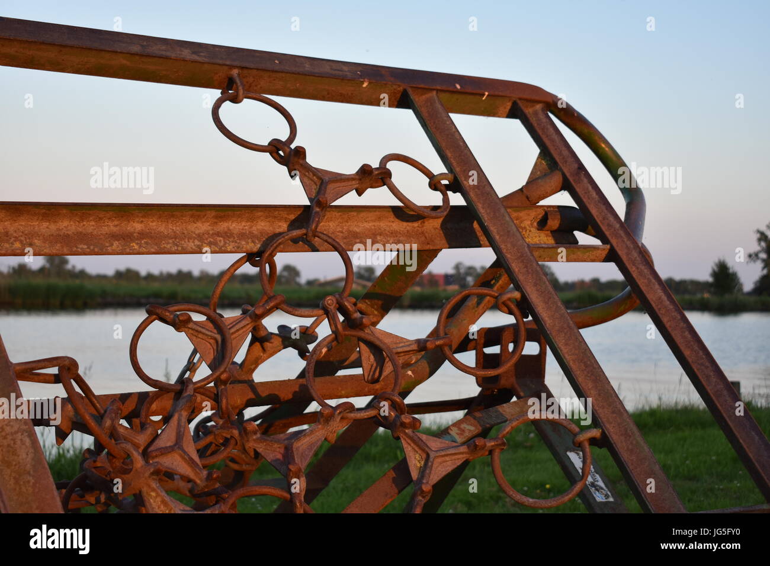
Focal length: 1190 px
<question>how wide the metal ring at [199, 382] is in m? Number only.</question>
<answer>0.10</answer>
<question>The metal ring at [199, 382] is how far from the camera in m? Number only.</question>
<answer>1.17</answer>
